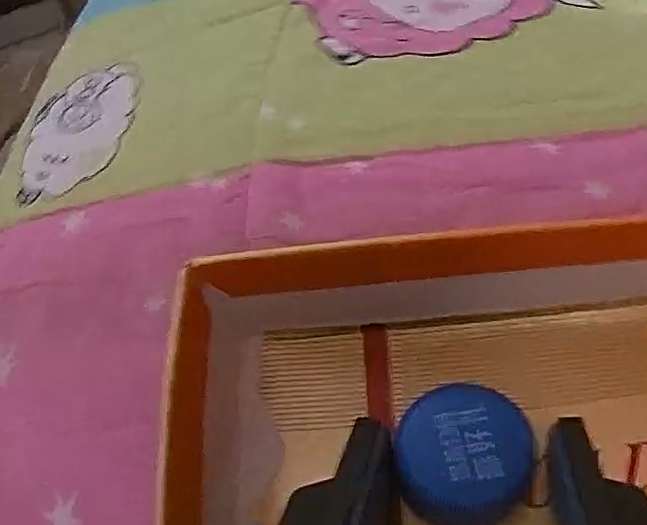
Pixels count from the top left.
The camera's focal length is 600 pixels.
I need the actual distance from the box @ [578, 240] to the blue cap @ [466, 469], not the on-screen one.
5.3 centimeters

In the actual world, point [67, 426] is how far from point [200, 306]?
5.8 centimeters

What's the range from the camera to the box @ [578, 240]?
11.6 centimeters

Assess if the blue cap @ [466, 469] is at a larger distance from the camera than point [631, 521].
yes

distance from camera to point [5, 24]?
156.0 centimeters

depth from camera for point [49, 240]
18.5 centimeters

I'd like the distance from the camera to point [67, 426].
14.7 centimeters

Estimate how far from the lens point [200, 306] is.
12.8 centimeters

